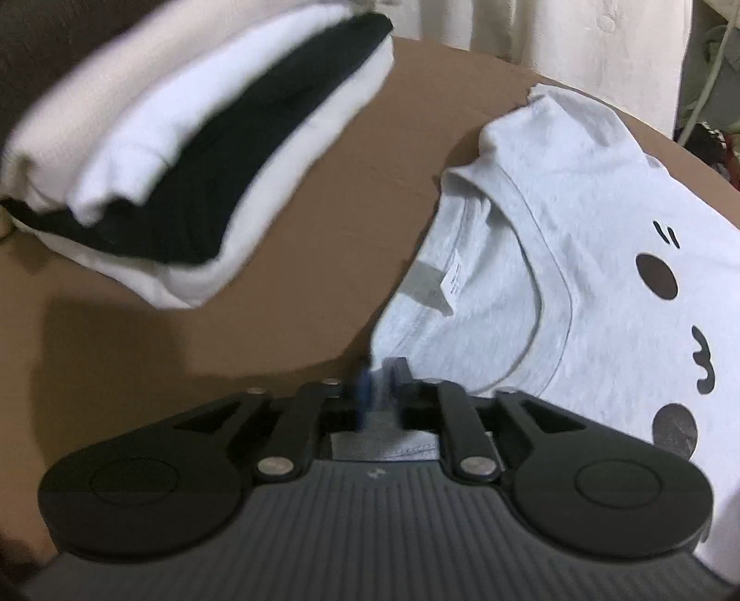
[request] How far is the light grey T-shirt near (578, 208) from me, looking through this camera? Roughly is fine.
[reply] ~0.22 meters
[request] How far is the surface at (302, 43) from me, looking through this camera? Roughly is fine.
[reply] ~0.19 meters
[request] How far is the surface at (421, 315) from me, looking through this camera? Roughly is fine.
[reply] ~0.16 meters
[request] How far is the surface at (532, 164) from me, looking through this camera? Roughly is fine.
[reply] ~0.23 meters
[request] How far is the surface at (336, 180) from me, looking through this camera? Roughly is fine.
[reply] ~0.22 meters
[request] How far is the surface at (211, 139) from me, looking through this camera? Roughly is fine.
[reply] ~0.15 meters
